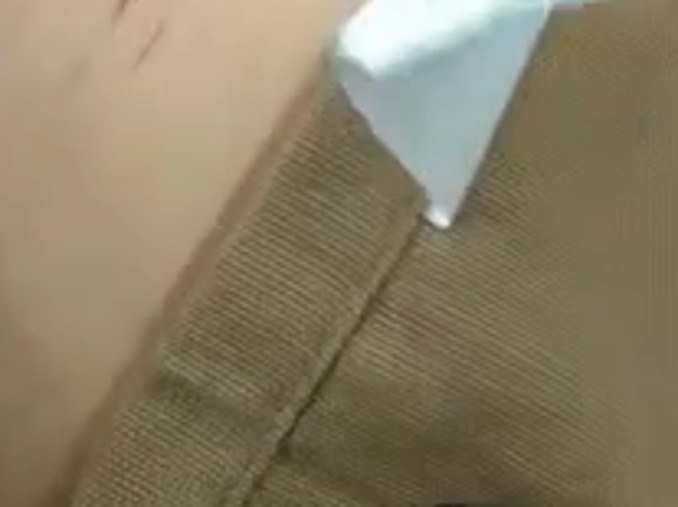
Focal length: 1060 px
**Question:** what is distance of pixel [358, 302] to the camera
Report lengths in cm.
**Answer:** Approximately 10.6 cm.

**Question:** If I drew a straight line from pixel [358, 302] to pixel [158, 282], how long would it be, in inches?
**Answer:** Approximately 0.8 in.

